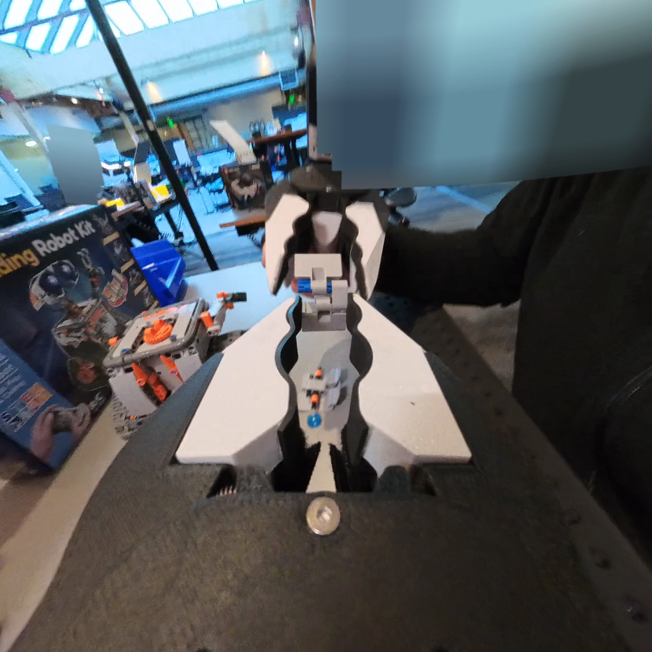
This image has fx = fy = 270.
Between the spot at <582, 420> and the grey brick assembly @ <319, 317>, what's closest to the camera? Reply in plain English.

Of the spot at <582, 420> and the grey brick assembly @ <319, 317>, the one in front from the camera's view is the grey brick assembly @ <319, 317>.

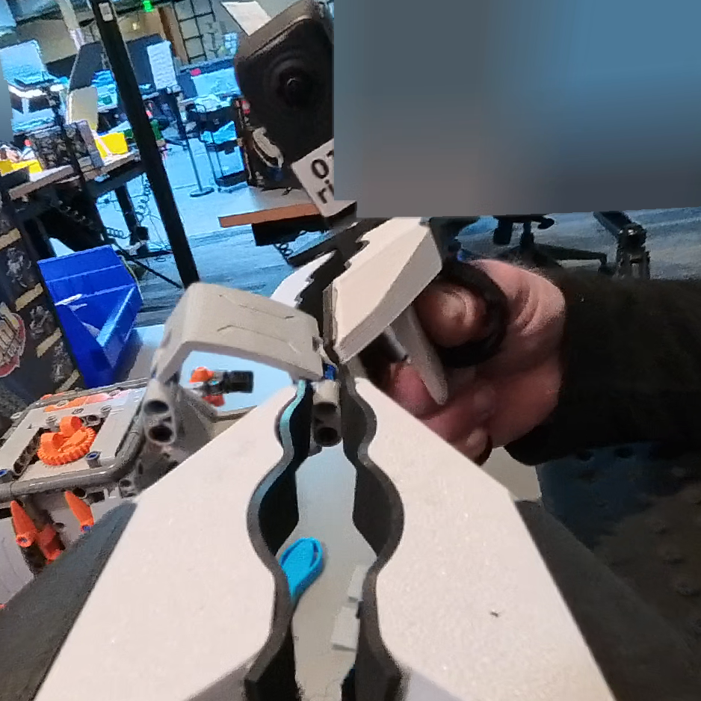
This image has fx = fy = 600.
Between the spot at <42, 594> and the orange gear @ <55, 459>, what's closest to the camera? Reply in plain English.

Of the spot at <42, 594> and the orange gear @ <55, 459>, the one in front from the camera's view is the spot at <42, 594>.

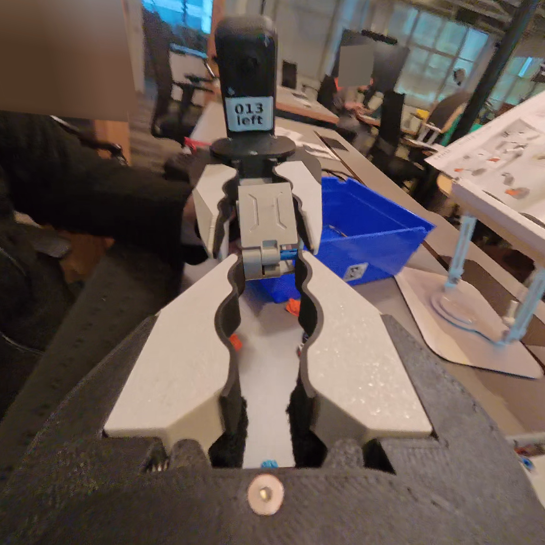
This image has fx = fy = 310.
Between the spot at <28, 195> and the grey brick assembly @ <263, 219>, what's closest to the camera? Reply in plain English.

Of the spot at <28, 195> and the grey brick assembly @ <263, 219>, the one in front from the camera's view is the grey brick assembly @ <263, 219>.

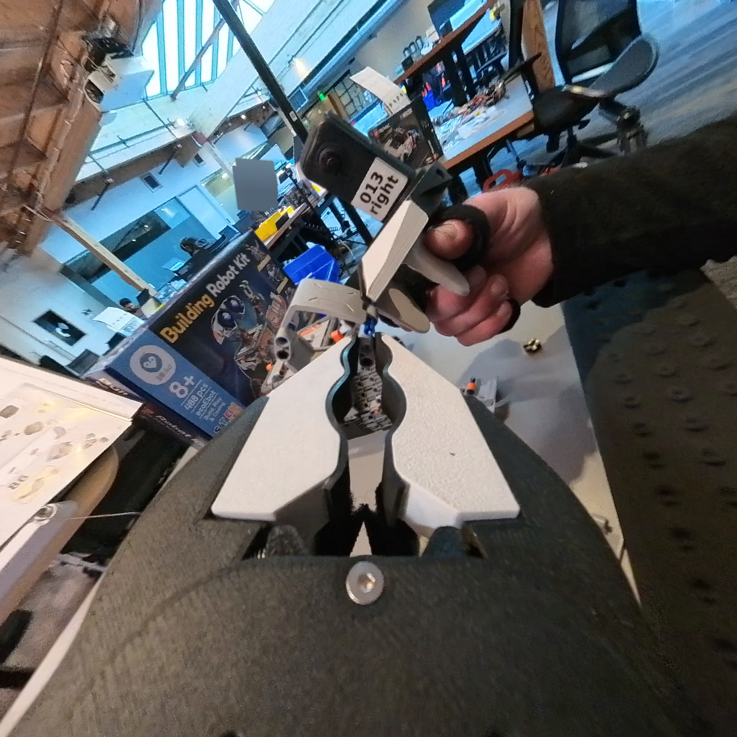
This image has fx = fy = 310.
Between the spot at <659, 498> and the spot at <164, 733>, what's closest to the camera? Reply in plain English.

Of the spot at <659, 498> and the spot at <164, 733>, the one in front from the camera's view is the spot at <164, 733>.

